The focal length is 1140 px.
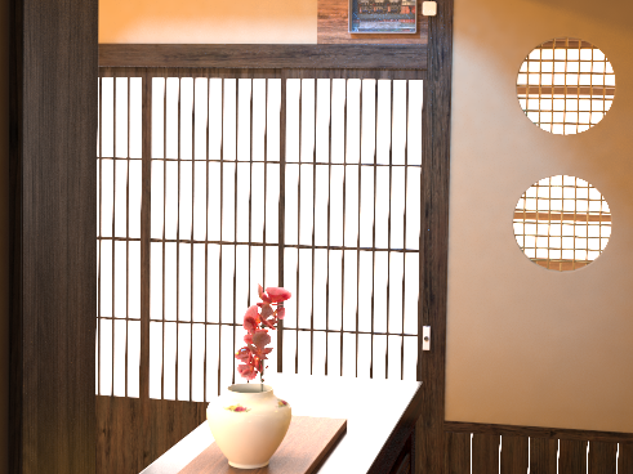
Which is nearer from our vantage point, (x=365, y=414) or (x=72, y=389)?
(x=72, y=389)

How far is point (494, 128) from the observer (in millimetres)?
4948

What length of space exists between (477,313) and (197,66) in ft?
5.54

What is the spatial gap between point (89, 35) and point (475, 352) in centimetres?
397

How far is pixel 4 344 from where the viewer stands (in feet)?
3.79

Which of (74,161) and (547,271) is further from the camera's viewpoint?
(547,271)

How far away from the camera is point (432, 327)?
200 inches

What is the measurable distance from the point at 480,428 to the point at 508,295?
605 mm

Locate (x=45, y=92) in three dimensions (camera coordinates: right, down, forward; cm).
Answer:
(-28, -15, 118)

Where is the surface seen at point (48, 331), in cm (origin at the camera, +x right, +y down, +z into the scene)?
(-28, 10, 122)

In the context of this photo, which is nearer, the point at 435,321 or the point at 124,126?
the point at 435,321

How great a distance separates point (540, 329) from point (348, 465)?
252 cm

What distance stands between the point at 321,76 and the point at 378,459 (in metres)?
2.70

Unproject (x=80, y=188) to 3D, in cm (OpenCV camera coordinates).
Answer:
(-26, -5, 128)

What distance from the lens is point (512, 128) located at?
4.93m

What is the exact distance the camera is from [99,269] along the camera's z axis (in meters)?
5.47

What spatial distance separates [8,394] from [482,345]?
403 cm

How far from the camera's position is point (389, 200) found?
5.09m

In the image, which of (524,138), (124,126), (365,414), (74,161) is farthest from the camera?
(124,126)

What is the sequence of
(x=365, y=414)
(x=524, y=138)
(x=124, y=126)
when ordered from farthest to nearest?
1. (x=124, y=126)
2. (x=524, y=138)
3. (x=365, y=414)

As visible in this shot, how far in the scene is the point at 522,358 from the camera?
501cm

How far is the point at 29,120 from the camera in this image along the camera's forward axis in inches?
45.3

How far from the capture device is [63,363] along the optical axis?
49.5 inches
